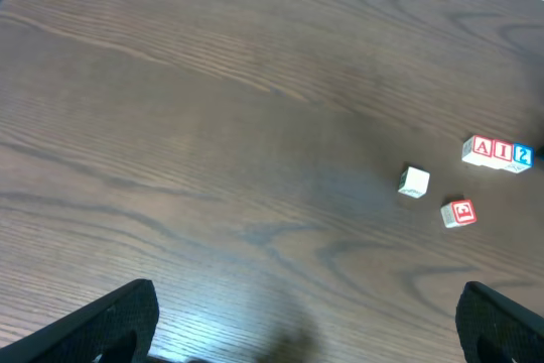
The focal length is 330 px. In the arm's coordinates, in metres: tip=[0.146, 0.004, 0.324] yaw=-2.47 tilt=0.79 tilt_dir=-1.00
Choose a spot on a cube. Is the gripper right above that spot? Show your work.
Cube: pixel (415, 177)
Where the gripper would land: (276, 293)
Offset right in the image ~ 0.182 m
Offset up in the image ~ 0.149 m
Image right, in the arm's axes = (cos(yaw), sin(yaw)) = (cos(-2.47), sin(-2.47)) = (-0.783, -0.622)
Image up, in the arm's axes = (-sin(yaw), cos(yaw)) = (0.622, -0.783)
Move = offset right * image right + offset up * image up = 0.182 * (-0.783, -0.622) + 0.149 * (0.622, -0.783) = (-0.050, -0.230) m
New position = tip + move = (0.146, 0.004) + (-0.050, -0.230) = (0.096, -0.226) m
Length of the move = sqrt((-0.050)**2 + (-0.230)**2) = 0.235 m
Lined up (within 0.02 m)? 0.235 >= 0.02, so no
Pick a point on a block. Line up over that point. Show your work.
Block: pixel (457, 211)
Where the gripper would land: (276, 293)
Offset right in the image ~ 0.236 m
Offset up in the image ~ 0.105 m
Image right, in the arm's axes = (cos(yaw), sin(yaw)) = (cos(-2.47), sin(-2.47)) = (-0.783, -0.622)
Image up, in the arm's axes = (-sin(yaw), cos(yaw)) = (0.622, -0.783)
Move = offset right * image right + offset up * image up = 0.236 * (-0.783, -0.622) + 0.105 * (0.622, -0.783) = (-0.119, -0.229) m
New position = tip + move = (0.146, 0.004) + (-0.119, -0.229) = (0.027, -0.225) m
Length of the move = sqrt((-0.119)**2 + (-0.229)**2) = 0.258 m
Lined up before moving (within 0.02 m)? 0.258 >= 0.02, so no
